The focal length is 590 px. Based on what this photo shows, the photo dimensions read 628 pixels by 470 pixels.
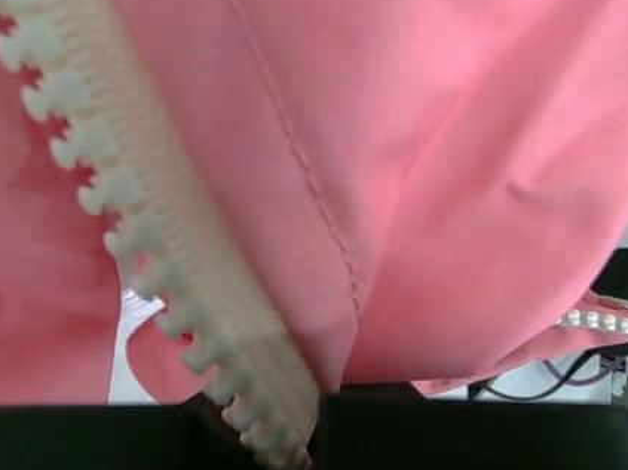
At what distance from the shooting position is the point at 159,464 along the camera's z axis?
3.3 cm

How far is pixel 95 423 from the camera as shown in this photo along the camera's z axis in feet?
0.111

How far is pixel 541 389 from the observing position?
66.0cm

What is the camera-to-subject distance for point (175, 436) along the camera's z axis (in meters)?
0.036

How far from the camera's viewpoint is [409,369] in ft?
0.360

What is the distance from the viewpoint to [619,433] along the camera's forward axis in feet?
0.104

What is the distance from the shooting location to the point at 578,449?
0.102 feet

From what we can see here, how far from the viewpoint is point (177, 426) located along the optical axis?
0.037 meters

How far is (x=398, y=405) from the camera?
0.033 metres
